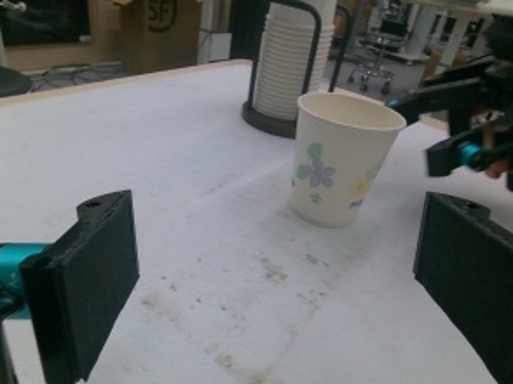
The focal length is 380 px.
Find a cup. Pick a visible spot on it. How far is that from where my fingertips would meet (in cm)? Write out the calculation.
Where the fingertips would meet: pixel (275, 234), depth ≈ 11.4 cm
Cup: pixel (341, 157), depth ≈ 24.6 cm
Ahead = object depth - fingertip depth = 24.6 - 11.4 = 13.2 cm
Right of the fingertips ≈ 5.4 cm
Down from the fingertips ≈ -4.1 cm
Straight-line distance = √(ahead² + right² + down²) = √(13.2² + 5.4² + (-4.1)²) = 14.8 cm
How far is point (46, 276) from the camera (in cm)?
6.7
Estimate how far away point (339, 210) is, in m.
0.272
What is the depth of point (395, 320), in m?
0.213
